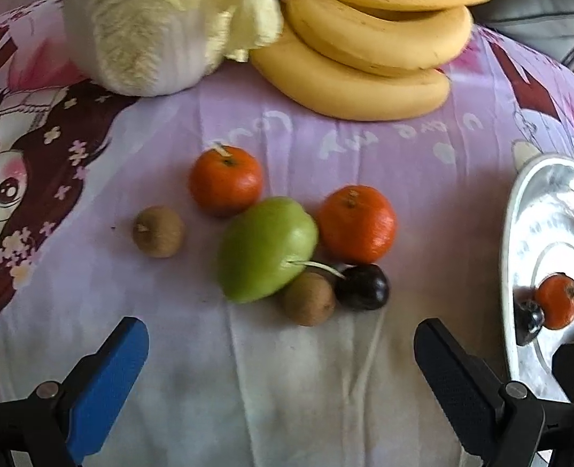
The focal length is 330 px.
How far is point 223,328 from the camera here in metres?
0.153

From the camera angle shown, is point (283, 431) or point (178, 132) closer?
point (283, 431)

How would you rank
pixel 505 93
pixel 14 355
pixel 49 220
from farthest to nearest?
pixel 505 93 > pixel 49 220 > pixel 14 355

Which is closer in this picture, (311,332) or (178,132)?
(311,332)

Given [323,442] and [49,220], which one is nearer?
[323,442]

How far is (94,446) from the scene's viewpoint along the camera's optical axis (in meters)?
0.060

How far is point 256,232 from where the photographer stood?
5.51 inches

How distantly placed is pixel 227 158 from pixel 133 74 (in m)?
0.082

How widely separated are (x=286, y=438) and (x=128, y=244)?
12.8 cm

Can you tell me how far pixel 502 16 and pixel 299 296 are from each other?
0.466m

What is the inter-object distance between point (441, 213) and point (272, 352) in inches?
5.18

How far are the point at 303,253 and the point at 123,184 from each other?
0.111 meters

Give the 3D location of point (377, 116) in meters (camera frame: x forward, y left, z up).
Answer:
(0.208, -0.062, 0.079)

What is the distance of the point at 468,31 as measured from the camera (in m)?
0.193

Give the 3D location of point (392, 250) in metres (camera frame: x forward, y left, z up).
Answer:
(0.178, -0.059, -0.010)

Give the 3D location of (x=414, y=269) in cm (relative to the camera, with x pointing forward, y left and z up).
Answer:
(17.5, -7.2, -2.0)

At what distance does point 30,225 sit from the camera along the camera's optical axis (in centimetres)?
15.5

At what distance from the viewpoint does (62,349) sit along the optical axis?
0.135 metres

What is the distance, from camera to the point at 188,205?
0.172 m

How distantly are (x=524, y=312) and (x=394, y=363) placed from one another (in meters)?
0.088

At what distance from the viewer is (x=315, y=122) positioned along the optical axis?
204 millimetres

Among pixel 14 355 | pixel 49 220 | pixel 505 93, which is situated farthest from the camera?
pixel 505 93

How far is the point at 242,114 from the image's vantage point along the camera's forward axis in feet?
0.642
